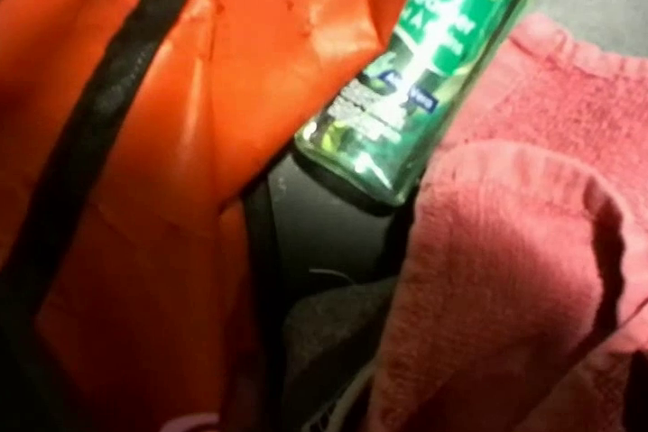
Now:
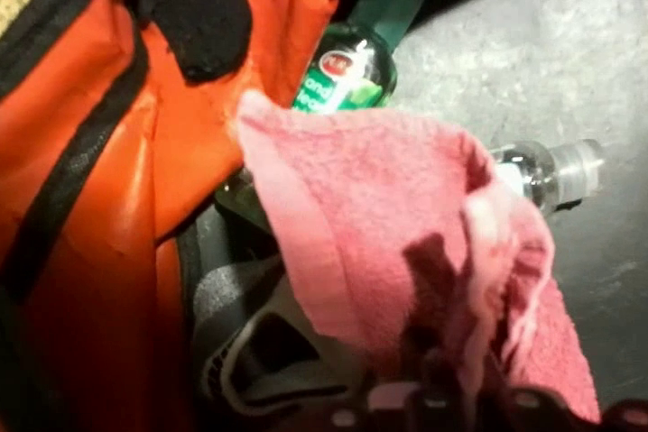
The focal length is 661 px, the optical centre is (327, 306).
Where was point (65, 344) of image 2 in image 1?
[103, 352]
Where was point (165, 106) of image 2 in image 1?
[227, 13]
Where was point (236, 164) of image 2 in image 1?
[329, 95]
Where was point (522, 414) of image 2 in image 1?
on the gripper
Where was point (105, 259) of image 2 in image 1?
[152, 234]
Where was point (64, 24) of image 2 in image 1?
out of view
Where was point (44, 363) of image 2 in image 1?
[73, 393]
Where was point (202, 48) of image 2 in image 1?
out of view
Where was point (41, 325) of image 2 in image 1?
[70, 328]
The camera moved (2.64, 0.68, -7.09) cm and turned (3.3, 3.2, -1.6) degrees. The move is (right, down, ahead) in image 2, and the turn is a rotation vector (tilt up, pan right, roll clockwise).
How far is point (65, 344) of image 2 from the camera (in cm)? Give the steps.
Match in image 1: (103, 352)
Lens distortion: small
Without the rotation = (103, 352) rotated by (-3.3, -3.2, 1.6) degrees = (58, 385)
Shift in y = 385 - 344 = 41 px
Pixels from centre = 385 - 306 = 79 px
Depth = (focal length * move down - pixels from centre * move ahead) / shift = (661 * 0.68 - 79 * (-7.09)) / 41 = (449.48 - (-560.11)) / 41 = 1009.59 / 41 = 24.6 cm
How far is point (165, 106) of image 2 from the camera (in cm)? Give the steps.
Match in image 1: (227, 13)
Lens distortion: small
Without the rotation = (227, 13) rotated by (-3.3, -3.2, 1.6) degrees = (199, 52)
Shift in y = 52 - 106 = -54 px
Pixels from centre = 52 - 306 = -254 px
Depth = (focal length * move down - pixels from centre * move ahead) / shift = (661 * 0.68 - (-254) * (-7.09)) / (-54) = (449.48 - 1800.86) / (-54) = -1351.38 / (-54) = 25.0 cm
